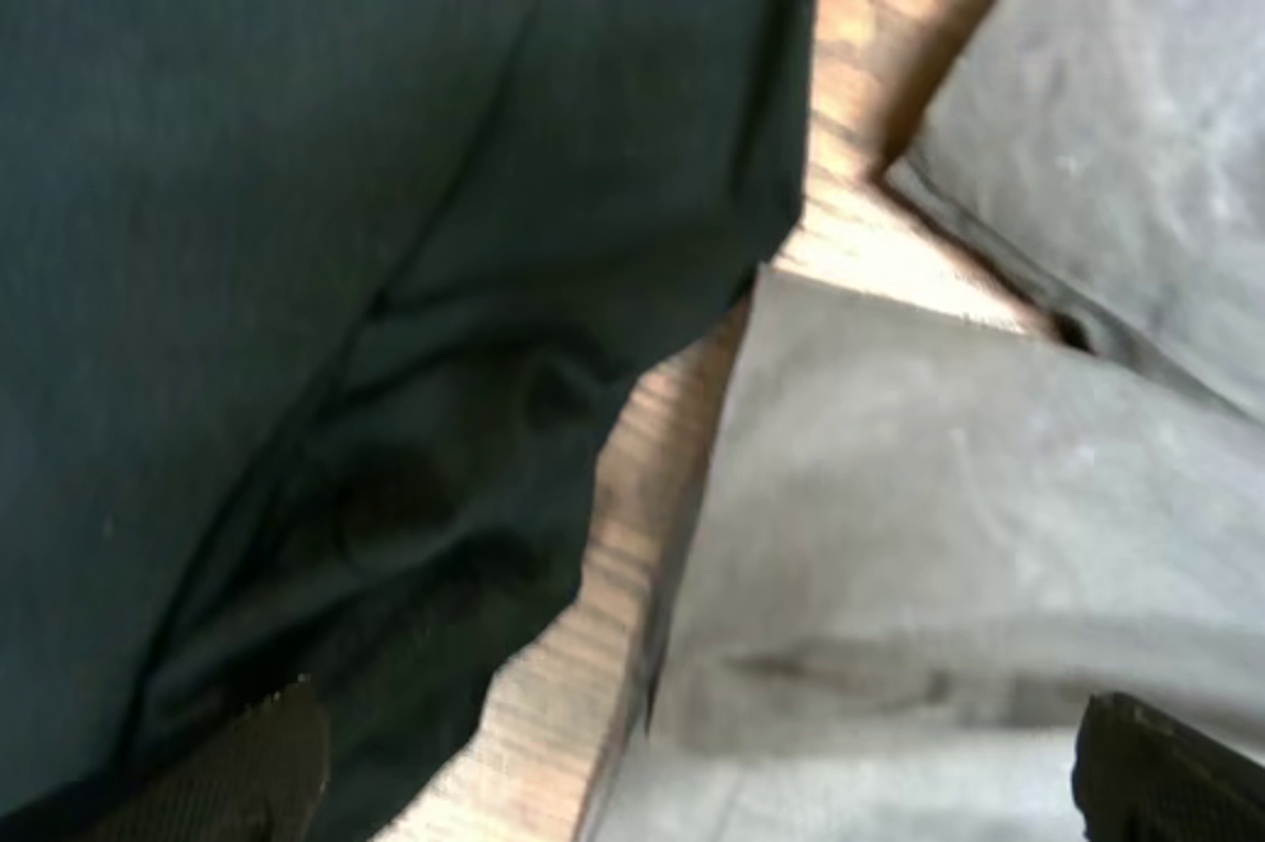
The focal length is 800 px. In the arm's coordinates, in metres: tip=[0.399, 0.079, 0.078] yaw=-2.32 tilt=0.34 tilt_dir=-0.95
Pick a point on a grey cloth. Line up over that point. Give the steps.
Grey cloth: at (1004, 538)
Spot straight below the gripper: (675, 543)
Gap right in the image ≈ 0.076 m
Gap up in the image ≈ 0.001 m
Image right, in the arm's axes = (cos(yaw), sin(yaw)) = (cos(-2.32), sin(-2.32)) = (-0.681, -0.732)
Image up, in the arm's axes = (-sin(yaw), cos(yaw)) = (0.732, -0.681)
Move = gap right × image right + gap up × image up = 0.076 × (-0.681, -0.732) + 0.001 × (0.732, -0.681) = (-0.051, -0.056) m
New position = tip + move = (0.399, 0.079) + (-0.051, -0.056) = (0.348, 0.023) m
Distance to move = √((-0.051)² + (-0.056)²) = 0.076 m
Already lined up (within 0.02 m)? 0.076 ≥ 0.02, so no
